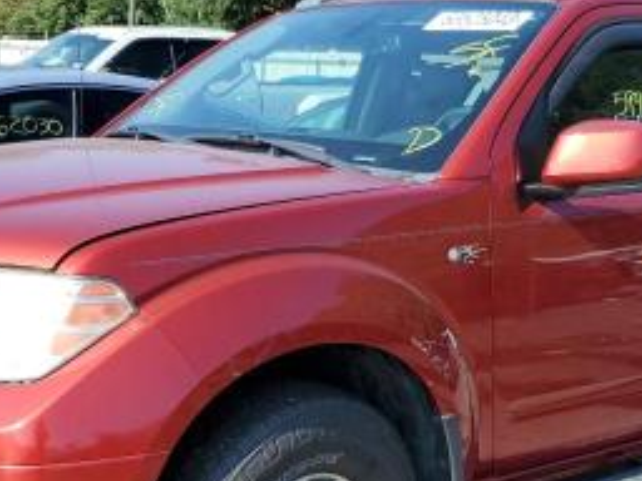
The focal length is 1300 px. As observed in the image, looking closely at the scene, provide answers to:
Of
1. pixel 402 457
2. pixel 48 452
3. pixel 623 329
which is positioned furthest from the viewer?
pixel 623 329

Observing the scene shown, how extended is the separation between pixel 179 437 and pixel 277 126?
1512 mm

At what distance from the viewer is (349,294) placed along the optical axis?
10.5 ft

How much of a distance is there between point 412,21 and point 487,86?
23.4 inches

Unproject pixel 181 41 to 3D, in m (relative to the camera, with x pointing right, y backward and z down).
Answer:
(-1.48, -14.28, -2.11)

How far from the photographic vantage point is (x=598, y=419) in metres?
3.99

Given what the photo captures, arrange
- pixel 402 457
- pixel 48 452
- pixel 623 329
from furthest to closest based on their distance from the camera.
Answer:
1. pixel 623 329
2. pixel 402 457
3. pixel 48 452

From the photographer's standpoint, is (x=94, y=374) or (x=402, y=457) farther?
(x=402, y=457)

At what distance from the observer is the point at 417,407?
343cm

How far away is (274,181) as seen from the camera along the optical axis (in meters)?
3.42

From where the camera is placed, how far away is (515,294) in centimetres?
364

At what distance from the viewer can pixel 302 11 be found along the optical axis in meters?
4.80

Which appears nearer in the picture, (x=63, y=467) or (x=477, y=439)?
(x=63, y=467)

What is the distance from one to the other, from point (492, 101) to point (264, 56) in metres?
1.10

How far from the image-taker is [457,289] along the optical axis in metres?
3.49

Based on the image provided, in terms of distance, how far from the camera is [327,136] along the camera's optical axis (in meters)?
3.94

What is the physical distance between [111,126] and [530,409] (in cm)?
180

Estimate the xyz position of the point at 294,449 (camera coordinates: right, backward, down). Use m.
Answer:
(-0.06, -3.07, 0.50)

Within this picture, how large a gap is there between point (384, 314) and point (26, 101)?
418cm

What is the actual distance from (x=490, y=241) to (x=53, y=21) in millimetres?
69062

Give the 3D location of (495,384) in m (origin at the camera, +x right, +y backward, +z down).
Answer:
(0.49, -3.62, 0.40)

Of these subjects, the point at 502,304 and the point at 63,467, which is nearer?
the point at 63,467

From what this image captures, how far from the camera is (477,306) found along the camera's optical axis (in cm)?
355
